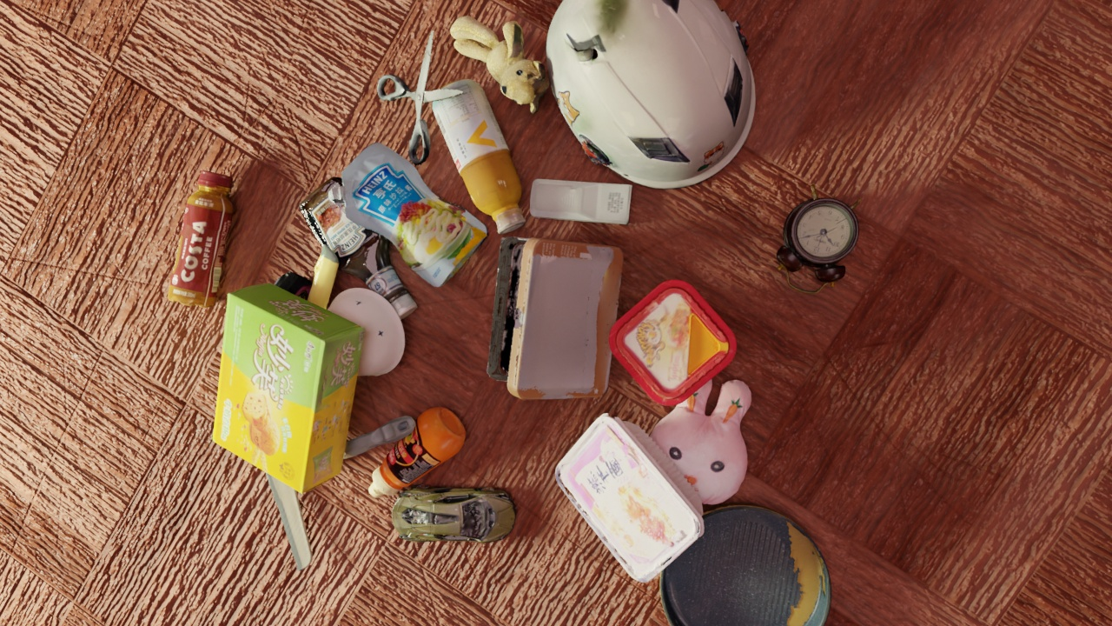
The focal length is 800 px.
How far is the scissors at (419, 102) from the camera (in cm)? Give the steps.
Edge pixels: (432, 31), (414, 164)
True size across the view: about 16.3 cm
Size in pixels = sqrt((432 - 414)^2 + (164 - 31)^2) = 134 px
Depth = focal length * true size / size in pixels = 800 * 16.3 / 134 = 97.3 cm
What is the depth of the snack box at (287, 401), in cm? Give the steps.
Edge pixels: (289, 292), (291, 487)
True size across the view: about 23.5 cm
Size in pixels = sqrt((291 - 289)^2 + (487 - 292)^2) = 195 px
Depth = focal length * true size / size in pixels = 800 * 23.5 / 195 = 96.4 cm
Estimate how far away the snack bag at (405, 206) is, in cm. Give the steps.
Edge pixels: (348, 165), (466, 261)
True size across the view: about 19.0 cm
Size in pixels = sqrt((466 - 348)^2 + (261 - 165)^2) = 152 px
Depth = focal length * true size / size in pixels = 800 * 19.0 / 152 = 100.0 cm
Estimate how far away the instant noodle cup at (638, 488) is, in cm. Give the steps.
Edge pixels: (583, 432), (681, 554)
True size across the view: about 18.3 cm
Size in pixels = sqrt((681 - 583)^2 + (554 - 432)^2) = 156 px
Depth = focal length * true size / size in pixels = 800 * 18.3 / 156 = 93.8 cm
